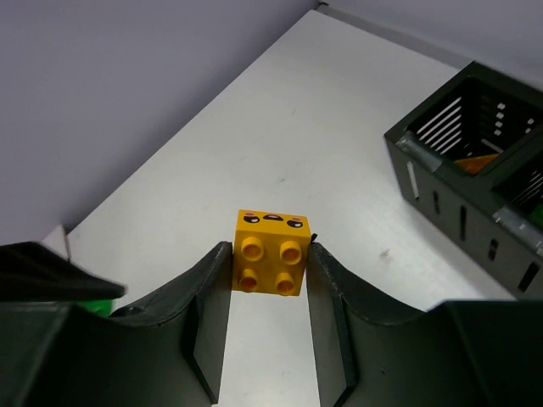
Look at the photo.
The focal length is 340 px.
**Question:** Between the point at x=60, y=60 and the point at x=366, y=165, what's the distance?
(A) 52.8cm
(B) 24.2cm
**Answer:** (A) 52.8cm

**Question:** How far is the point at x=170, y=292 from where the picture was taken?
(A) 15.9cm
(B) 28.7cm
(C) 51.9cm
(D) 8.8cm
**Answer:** (D) 8.8cm

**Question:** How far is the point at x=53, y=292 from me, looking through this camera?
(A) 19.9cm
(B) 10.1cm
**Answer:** (A) 19.9cm

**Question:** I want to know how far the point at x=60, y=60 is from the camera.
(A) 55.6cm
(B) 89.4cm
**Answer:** (A) 55.6cm

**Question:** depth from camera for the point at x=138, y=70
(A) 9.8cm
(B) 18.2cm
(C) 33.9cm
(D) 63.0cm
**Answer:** (D) 63.0cm

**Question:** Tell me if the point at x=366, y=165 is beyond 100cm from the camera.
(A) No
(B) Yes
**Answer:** (A) No

